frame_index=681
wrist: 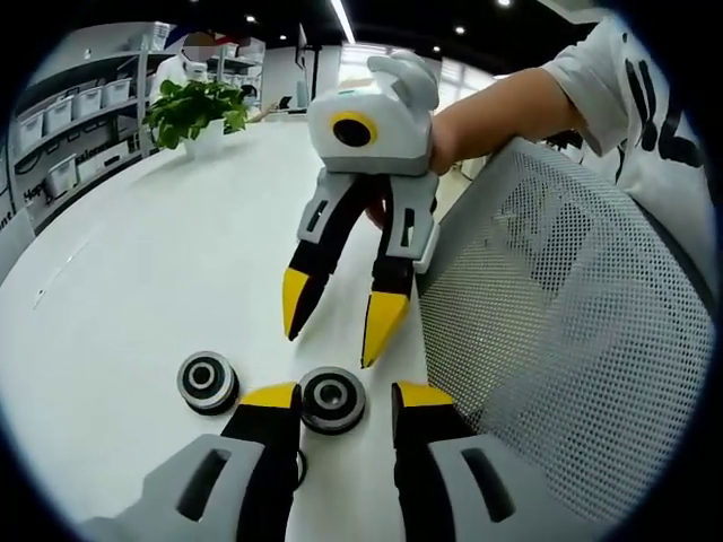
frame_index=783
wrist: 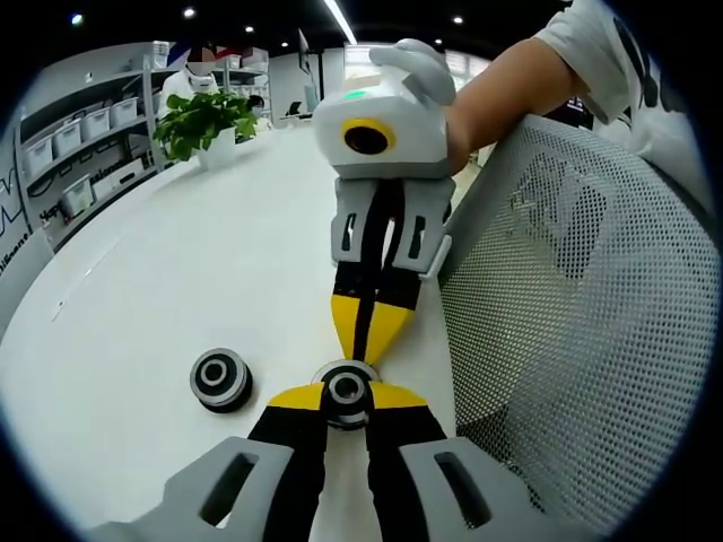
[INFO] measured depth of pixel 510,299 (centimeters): 16.3
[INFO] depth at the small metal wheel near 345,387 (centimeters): 12.4
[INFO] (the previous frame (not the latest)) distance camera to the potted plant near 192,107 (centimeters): 43.9
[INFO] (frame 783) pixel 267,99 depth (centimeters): 320.1
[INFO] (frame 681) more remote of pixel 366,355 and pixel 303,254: pixel 303,254
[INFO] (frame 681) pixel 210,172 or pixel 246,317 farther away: pixel 210,172
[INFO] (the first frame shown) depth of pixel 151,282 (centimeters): 19.0
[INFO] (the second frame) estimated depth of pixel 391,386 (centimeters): 10.3
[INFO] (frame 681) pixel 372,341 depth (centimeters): 13.6
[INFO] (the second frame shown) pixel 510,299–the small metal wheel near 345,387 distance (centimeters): 14.2
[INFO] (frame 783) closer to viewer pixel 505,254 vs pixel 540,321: pixel 540,321
